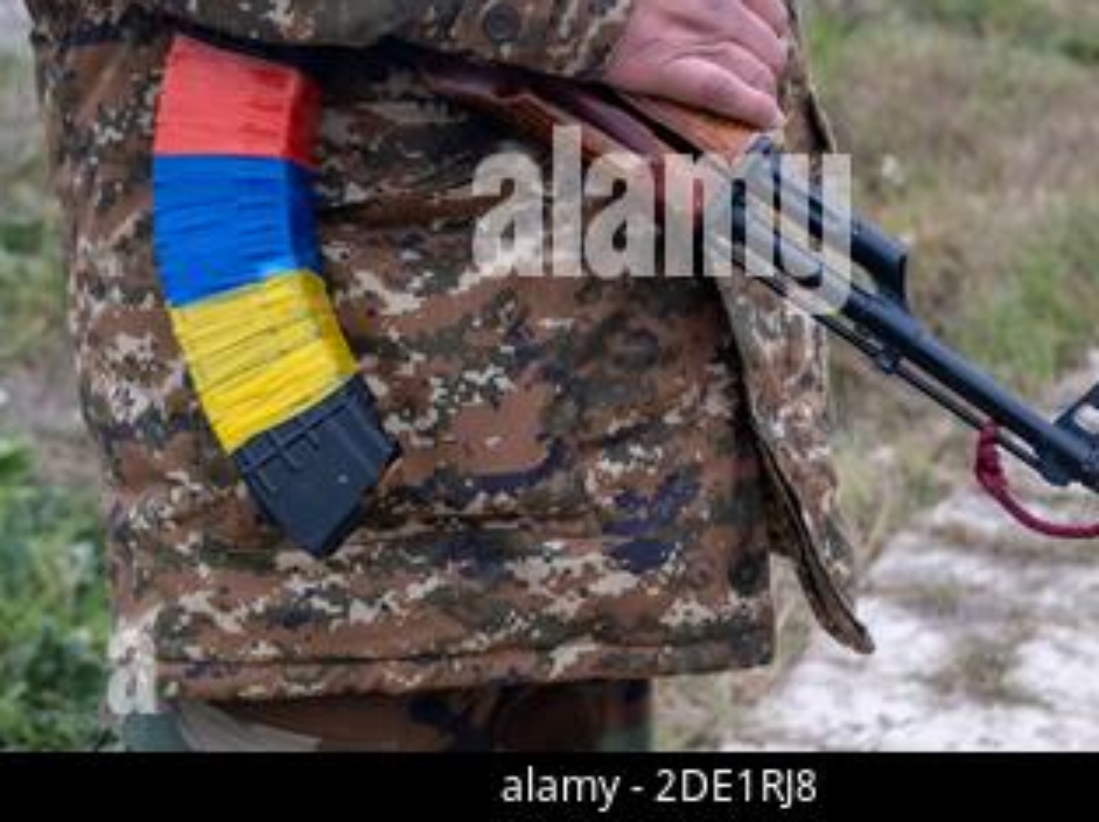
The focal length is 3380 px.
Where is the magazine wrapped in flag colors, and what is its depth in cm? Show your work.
Pixel: (260, 288)
Opposite edges: (201, 43), (323, 554)
Apparent span = √((323 - 201)² + (554 - 43)²) = 525 px
True span ≈ 23.3 cm
Depth = focal length × true span / apparent span = 3380 × 23.3 / 525 = 150.0 cm
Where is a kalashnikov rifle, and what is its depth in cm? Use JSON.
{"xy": [754, 246], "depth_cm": 152.3}
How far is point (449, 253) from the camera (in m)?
1.526
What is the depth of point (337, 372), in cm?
150.5
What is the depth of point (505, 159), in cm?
152.3
